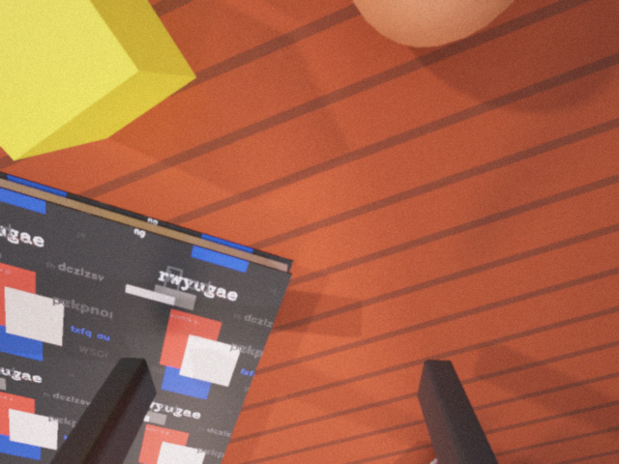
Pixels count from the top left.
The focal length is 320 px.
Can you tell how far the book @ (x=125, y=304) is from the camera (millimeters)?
Roughly 112 millimeters from the viewpoint.
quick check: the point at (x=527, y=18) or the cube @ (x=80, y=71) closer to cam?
It's the cube @ (x=80, y=71).
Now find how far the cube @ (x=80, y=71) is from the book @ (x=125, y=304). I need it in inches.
Around 3.1 inches.
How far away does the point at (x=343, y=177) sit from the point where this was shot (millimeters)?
Looks like 104 millimeters.
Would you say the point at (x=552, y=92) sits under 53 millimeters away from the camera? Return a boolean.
false
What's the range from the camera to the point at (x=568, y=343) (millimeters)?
I'd say 132 millimeters.
